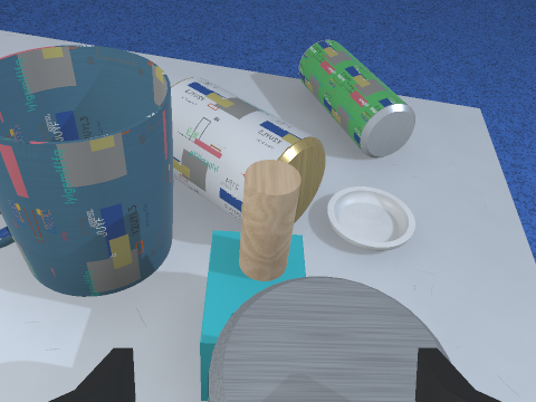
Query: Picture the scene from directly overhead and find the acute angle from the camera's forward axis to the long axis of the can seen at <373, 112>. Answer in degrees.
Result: approximately 26 degrees
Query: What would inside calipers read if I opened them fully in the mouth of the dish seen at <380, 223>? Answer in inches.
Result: approximately 2.1in
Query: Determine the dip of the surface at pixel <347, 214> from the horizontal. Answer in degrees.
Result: approximately 0 degrees
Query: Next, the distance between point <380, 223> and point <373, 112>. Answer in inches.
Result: approximately 3.7in
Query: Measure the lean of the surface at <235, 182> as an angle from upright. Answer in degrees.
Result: approximately 22 degrees
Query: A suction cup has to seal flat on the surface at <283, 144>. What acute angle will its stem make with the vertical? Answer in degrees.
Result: approximately 11 degrees
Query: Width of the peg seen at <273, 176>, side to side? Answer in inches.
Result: approximately 0.9in
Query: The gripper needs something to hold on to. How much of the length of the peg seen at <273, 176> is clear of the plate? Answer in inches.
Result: approximately 2.2in
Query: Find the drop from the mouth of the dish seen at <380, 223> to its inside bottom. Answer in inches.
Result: approximately 0.3in
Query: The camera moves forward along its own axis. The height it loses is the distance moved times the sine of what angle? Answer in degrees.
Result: approximately 41 degrees
